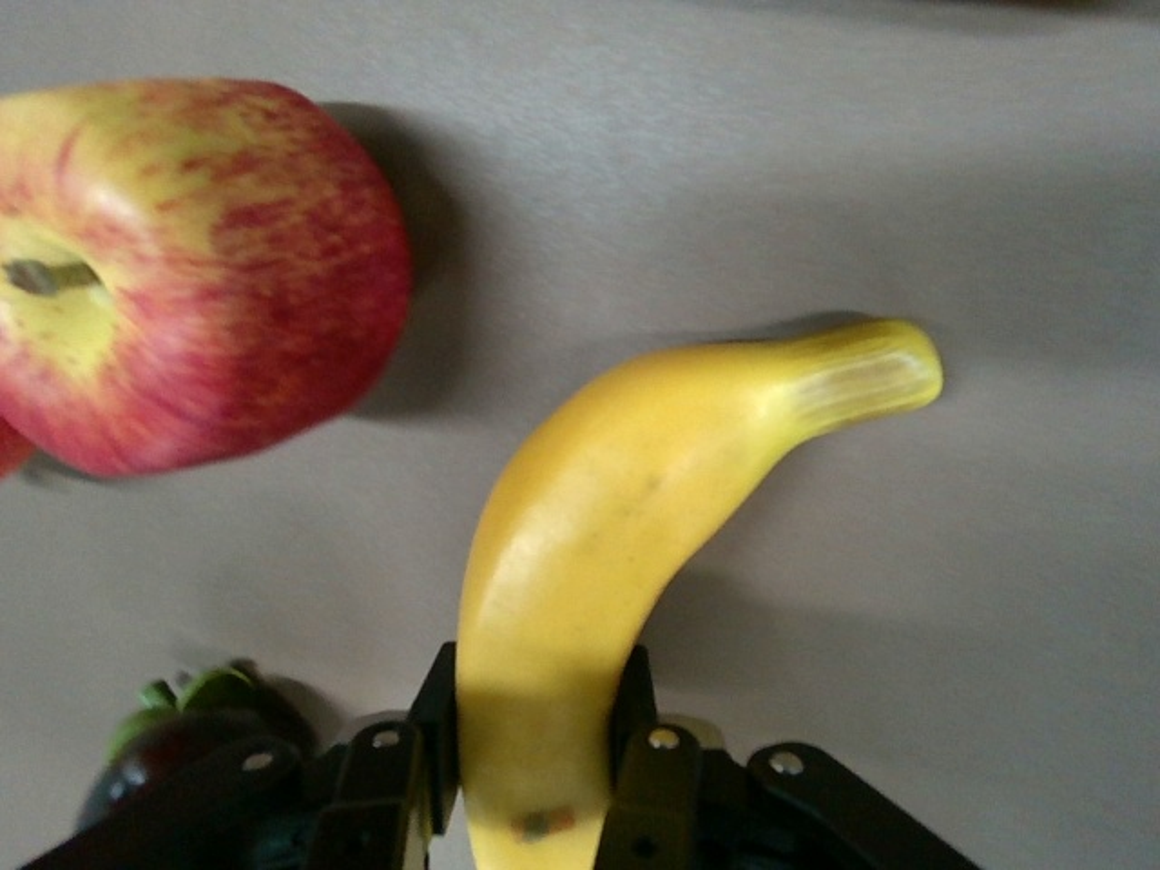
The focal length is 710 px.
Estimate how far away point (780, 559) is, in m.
0.150
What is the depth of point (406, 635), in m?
0.192
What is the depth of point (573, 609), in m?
0.122
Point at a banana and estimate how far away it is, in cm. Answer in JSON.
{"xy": [646, 461], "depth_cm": 11.8}
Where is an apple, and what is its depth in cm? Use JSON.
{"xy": [207, 261], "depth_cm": 10.0}
